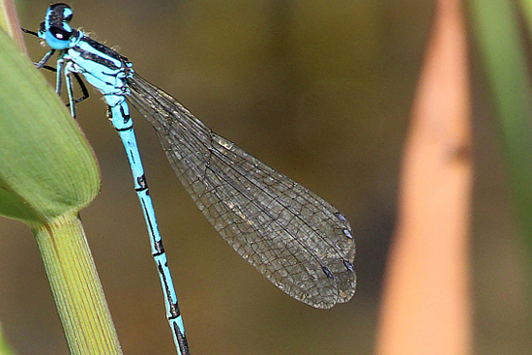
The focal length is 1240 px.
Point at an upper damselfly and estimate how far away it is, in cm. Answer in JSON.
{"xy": [215, 188], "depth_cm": 7.8}
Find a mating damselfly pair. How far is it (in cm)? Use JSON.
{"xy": [322, 281], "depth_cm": 7.6}
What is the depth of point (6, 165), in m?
0.048
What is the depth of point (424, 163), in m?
0.067
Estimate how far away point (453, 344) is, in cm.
6.9
